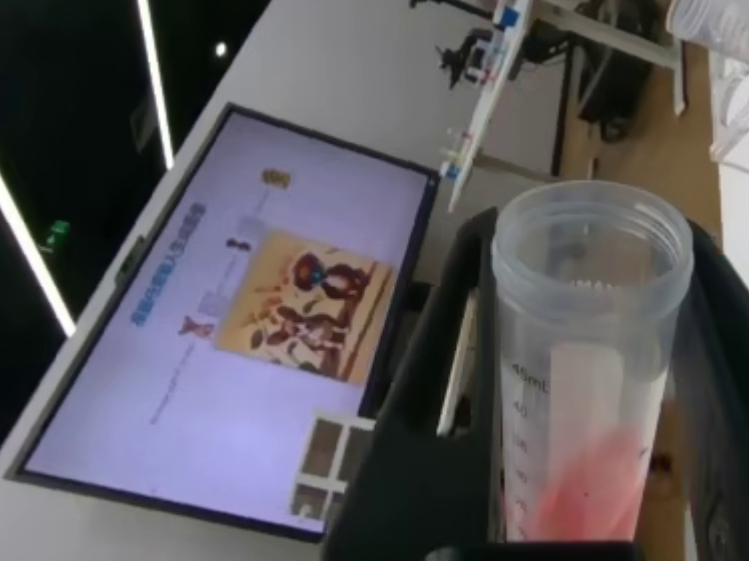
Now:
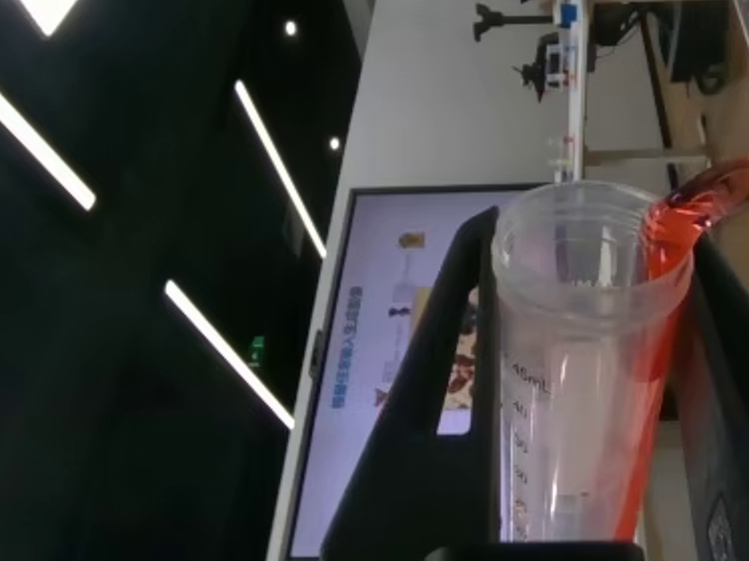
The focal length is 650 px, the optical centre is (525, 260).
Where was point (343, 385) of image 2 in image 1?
[149, 302]
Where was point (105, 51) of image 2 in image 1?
out of view
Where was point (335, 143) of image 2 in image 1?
[222, 49]
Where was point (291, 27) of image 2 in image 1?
out of view
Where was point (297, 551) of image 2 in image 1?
[36, 466]
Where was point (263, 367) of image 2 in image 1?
[56, 255]
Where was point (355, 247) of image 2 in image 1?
[211, 164]
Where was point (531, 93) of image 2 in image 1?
[445, 77]
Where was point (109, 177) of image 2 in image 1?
out of view
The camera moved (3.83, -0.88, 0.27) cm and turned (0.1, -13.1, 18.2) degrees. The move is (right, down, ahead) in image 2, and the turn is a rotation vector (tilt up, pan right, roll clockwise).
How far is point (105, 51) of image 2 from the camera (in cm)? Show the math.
Same point in image 1: out of view, so can't triangulate
Depth: about 371.6 cm
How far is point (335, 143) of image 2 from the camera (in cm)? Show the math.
Same point in image 1: (222, 49)
Lens distortion: small
Without the rotation = (222, 49) rotated by (-0.1, 13.1, -18.2) degrees = (341, 142)
Shift in x = 341 - 335 = 6 px, too small to triangulate
Depth: about 618.7 cm
